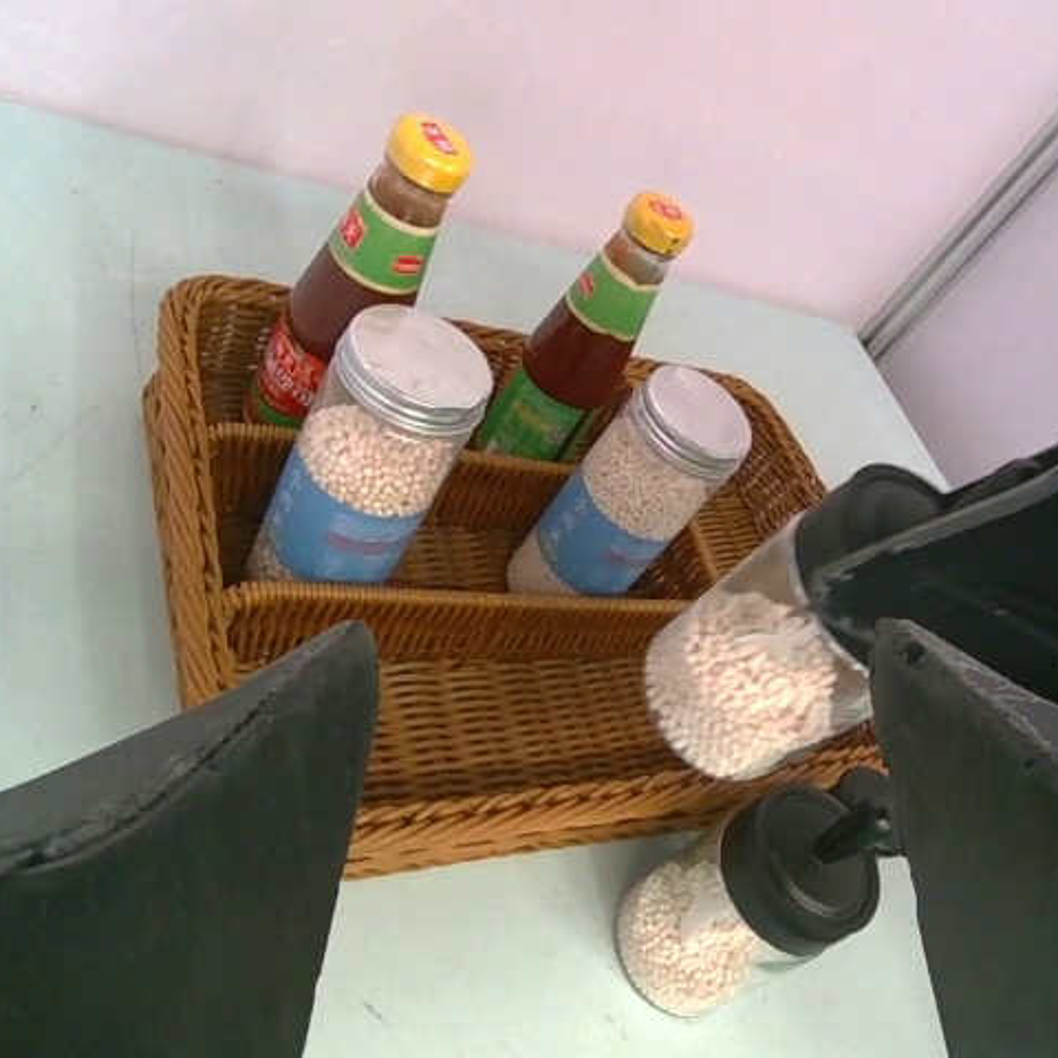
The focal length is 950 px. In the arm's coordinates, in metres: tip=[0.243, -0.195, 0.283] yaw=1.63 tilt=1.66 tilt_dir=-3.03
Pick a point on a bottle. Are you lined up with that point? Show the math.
Bottle: pixel (754, 673)
Spot straight below the gripper: below the picture
Offset right in the picture ≈ 0.096 m
Offset up in the picture ≈ 0.086 m
Picture right, in the arm's axes = (cos(yaw), sin(yaw)) = (cos(1.63), sin(1.63)) = (-0.059, 0.998)
Picture up, in the arm's axes = (-sin(yaw), cos(yaw)) = (-0.998, -0.059)
Move = offset right · picture right + offset up · picture up = 0.096 · (-0.059, 0.998) + 0.086 · (-0.998, -0.059) = (-0.091, 0.091) m
Goal = tip + move = (0.243, -0.195) + (-0.091, 0.091) = (0.152, -0.104) m
Length of the move = √((-0.091)² + 0.091²) = 0.129 m
Lined up (within 0.02 m)? 0.129 ≥ 0.02, so no
